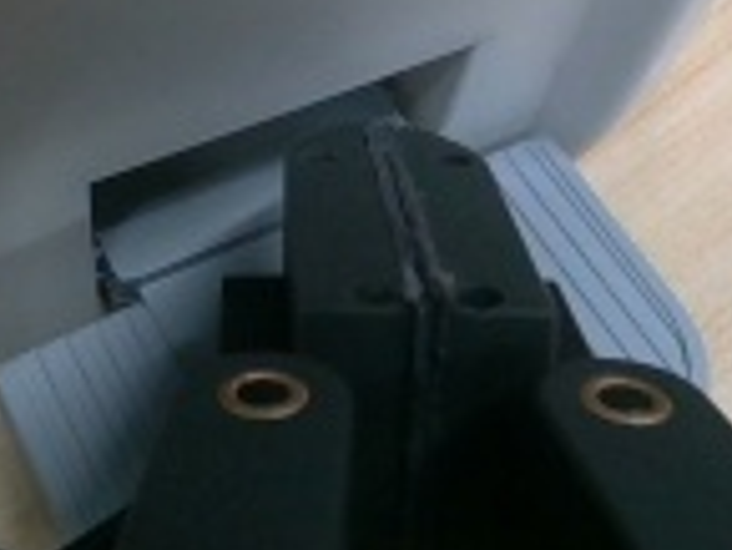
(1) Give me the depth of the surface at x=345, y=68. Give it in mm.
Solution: roughly 99 millimetres
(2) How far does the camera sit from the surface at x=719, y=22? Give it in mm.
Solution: roughly 163 millimetres
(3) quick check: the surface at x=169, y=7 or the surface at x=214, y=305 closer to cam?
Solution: the surface at x=169, y=7
